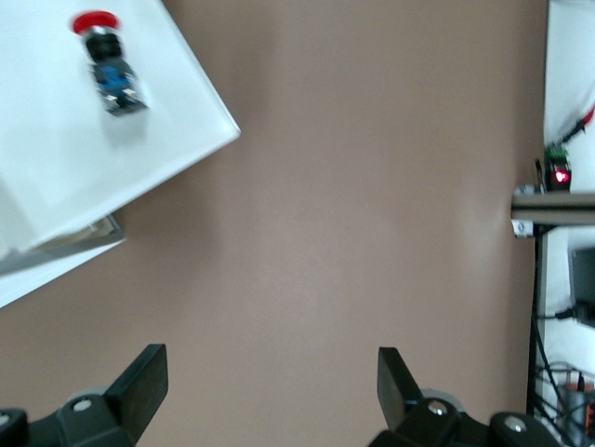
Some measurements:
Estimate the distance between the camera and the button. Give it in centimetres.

29.8

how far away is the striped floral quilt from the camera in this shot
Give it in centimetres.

not in the image

